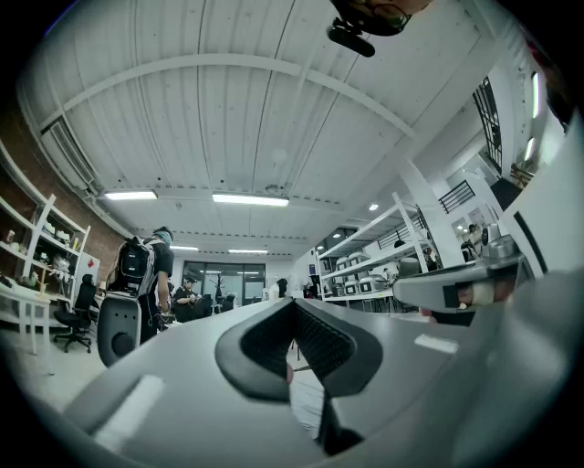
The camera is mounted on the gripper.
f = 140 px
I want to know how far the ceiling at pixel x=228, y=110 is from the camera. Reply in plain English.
1.16 m, roughly.

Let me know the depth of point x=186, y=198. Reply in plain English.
Roughly 2.06 m from the viewpoint.

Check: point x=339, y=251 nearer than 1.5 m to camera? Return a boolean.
False

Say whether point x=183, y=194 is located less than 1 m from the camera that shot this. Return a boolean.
False

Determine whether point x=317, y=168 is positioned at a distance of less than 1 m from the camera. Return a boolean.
False

